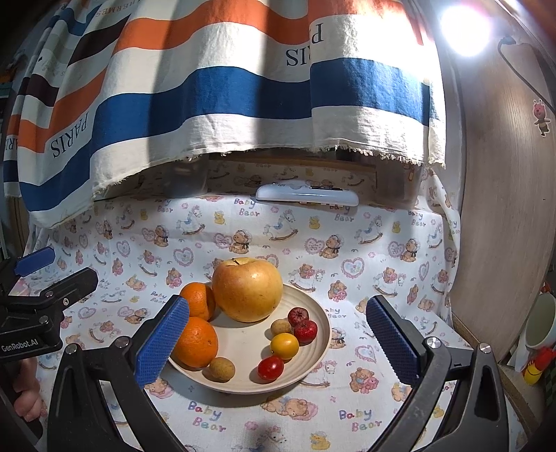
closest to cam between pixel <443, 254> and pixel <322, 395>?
pixel <322, 395>
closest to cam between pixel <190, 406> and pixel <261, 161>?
pixel <190, 406>
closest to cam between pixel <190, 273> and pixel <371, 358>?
pixel <371, 358>
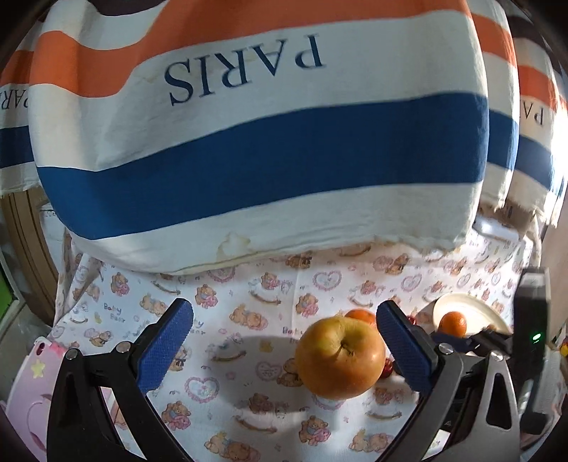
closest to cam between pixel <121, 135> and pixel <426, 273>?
pixel <121, 135>
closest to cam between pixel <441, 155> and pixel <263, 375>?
pixel <441, 155>
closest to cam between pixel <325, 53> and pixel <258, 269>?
pixel <325, 53>
